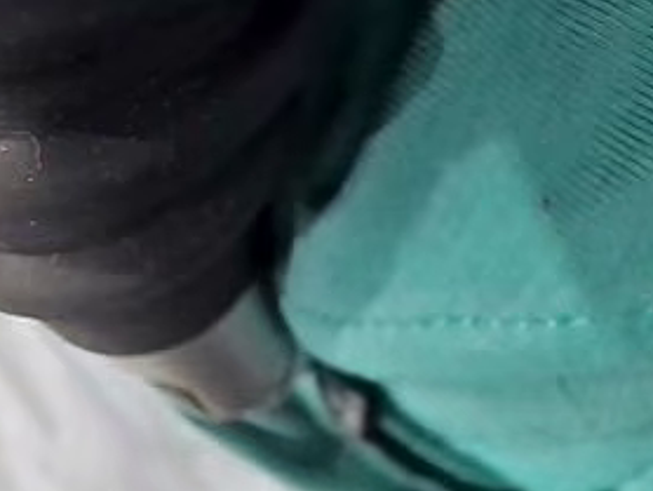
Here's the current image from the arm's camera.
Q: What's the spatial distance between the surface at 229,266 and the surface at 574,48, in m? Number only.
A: 0.040
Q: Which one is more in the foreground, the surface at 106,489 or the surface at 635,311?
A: surface at 635,311
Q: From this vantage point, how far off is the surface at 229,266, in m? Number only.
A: 0.073
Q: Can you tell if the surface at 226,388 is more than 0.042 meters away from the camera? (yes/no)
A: Yes.
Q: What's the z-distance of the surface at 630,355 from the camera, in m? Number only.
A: 0.070
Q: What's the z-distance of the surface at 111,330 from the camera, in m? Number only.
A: 0.073
